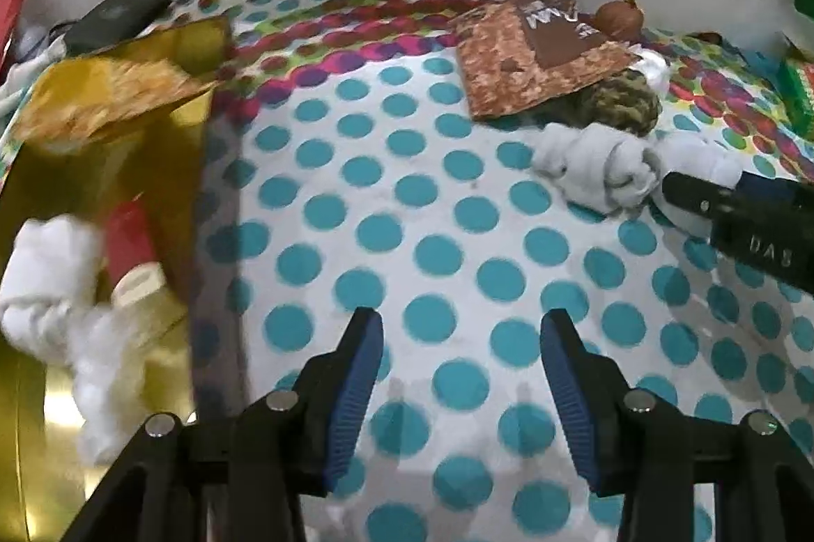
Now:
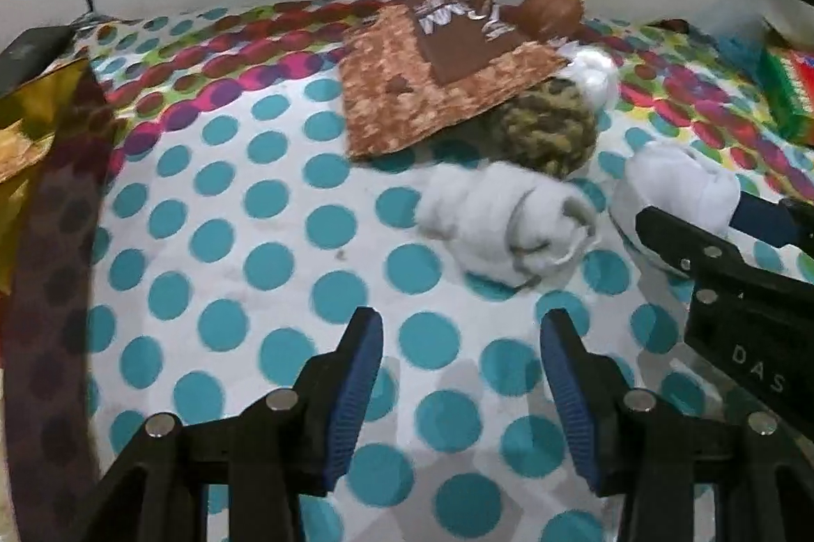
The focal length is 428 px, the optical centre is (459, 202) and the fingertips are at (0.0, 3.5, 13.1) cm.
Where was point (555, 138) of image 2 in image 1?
[632, 111]
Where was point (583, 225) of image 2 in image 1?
[653, 171]
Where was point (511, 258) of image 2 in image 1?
[604, 191]
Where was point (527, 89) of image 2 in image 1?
[611, 75]
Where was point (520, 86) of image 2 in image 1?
[605, 73]
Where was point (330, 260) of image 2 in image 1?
[466, 188]
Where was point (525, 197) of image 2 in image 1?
[617, 146]
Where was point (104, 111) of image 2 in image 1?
[229, 66]
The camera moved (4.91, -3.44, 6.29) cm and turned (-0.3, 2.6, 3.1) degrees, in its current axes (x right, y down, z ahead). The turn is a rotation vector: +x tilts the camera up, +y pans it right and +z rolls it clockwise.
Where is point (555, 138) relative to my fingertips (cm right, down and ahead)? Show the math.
Same point in image 1: (632, 111)
Lens distortion: too large to triangulate
Depth ≈ 18.5 cm
Right of the camera ≈ 4.3 cm
Down from the camera ≈ -2.8 cm
Offset = (right, down, depth) - fingertips = (4.3, -2.8, 18.5) - (0.0, 3.5, 13.1) = (4.3, -6.3, 5.4) cm
Would closing now pinch that exact spot? no
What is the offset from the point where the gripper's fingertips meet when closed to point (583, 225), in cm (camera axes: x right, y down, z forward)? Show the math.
Same point in image 1: (653, 171)
Lens distortion: too large to triangulate
Depth ≈ 16.8 cm
Right of the camera = (x - centre x) * depth / focal length = (583 - 459) * 16.8 / 428 = 4.9 cm
Down from the camera = (y - centre y) * depth / focal length = (225 - 202) * 16.8 / 428 = 0.9 cm
Offset = (right, down, depth) - fingertips = (4.9, 0.9, 16.8) - (0.0, 3.5, 13.1) = (4.9, -2.6, 3.7) cm
Would closing now pinch that exact spot? no
